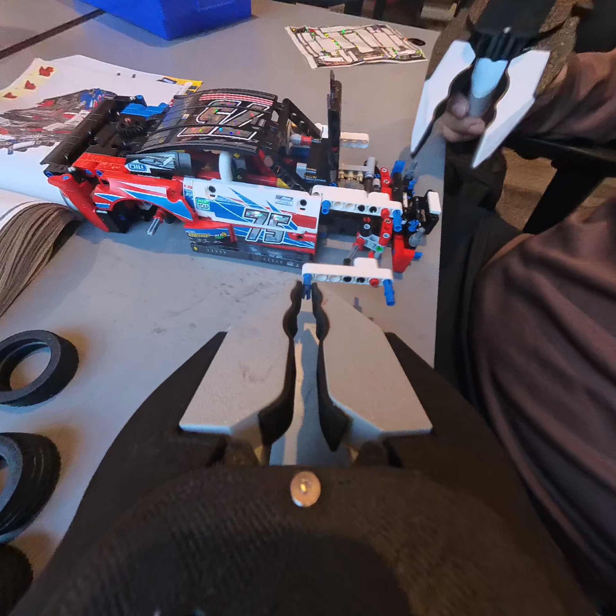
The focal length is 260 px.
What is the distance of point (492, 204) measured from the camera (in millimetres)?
752

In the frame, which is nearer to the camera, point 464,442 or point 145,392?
point 464,442

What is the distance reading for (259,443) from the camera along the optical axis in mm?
71

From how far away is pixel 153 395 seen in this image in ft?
0.238

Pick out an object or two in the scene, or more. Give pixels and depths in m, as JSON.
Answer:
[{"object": "grey table", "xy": [159, 300], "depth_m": 0.187}, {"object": "race car model", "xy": [213, 197], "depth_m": 0.180}, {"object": "small white beam assembly", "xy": [346, 275], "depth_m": 0.153}, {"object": "instruction booklet", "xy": [29, 206], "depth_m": 0.177}]

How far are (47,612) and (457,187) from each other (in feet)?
3.036

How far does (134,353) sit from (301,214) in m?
0.143

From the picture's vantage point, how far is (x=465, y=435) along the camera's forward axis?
0.205ft

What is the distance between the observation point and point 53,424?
5.70 inches

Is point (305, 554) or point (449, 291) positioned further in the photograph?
point (449, 291)

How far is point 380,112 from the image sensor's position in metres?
0.336

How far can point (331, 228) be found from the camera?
22.1 cm

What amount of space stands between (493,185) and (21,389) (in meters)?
0.959

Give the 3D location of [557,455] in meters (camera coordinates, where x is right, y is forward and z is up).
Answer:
(0.180, 0.187, -0.107)

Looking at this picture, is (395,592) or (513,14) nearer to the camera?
(395,592)

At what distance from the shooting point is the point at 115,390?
0.156 metres

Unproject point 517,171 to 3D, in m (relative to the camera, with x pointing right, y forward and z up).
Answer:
(1.186, 1.462, 0.774)

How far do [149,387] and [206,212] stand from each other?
0.123 metres
